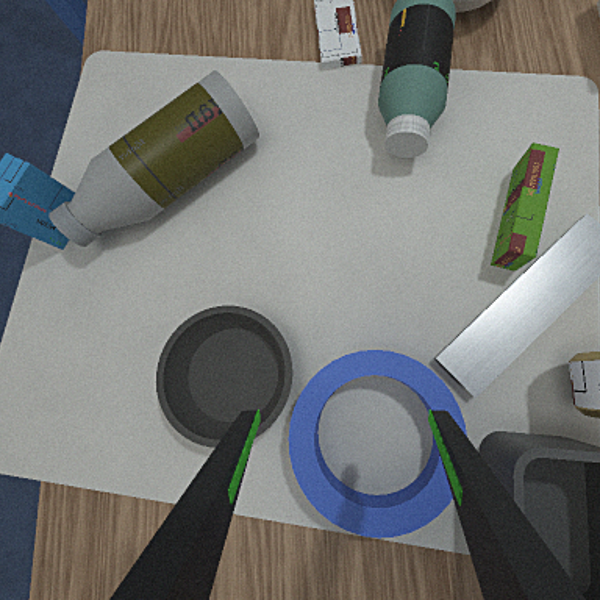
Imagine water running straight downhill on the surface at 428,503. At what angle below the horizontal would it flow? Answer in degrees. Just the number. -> 0
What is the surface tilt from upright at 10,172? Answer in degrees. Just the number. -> 89
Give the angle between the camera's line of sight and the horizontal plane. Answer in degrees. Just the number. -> 75
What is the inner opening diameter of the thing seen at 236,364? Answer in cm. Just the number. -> 8.0
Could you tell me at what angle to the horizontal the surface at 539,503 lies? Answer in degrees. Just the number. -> 0
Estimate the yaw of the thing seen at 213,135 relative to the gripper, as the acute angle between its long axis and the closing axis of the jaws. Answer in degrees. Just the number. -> 38
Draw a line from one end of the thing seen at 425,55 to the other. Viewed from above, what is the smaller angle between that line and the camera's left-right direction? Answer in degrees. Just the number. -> 80
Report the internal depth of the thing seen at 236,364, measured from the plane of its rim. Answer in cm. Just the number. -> 1.8
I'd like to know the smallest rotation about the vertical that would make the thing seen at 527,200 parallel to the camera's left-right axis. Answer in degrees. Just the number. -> 72
